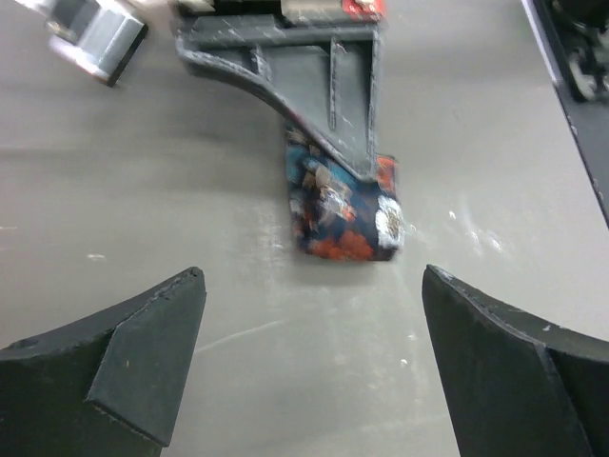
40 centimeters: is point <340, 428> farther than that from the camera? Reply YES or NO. NO.
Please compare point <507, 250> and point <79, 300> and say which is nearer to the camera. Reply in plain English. Point <79, 300> is the nearer one.
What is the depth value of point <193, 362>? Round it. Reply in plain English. The depth is 21 centimeters.
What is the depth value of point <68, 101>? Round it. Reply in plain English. Roughly 25 centimeters.
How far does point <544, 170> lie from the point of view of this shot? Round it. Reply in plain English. The camera is 30 centimeters from point <544, 170>.
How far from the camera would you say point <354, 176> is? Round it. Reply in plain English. 22 centimeters, roughly.
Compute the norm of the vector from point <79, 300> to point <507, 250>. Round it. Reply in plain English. Close to 28 centimeters.
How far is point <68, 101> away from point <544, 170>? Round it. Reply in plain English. My estimate is 36 centimeters.
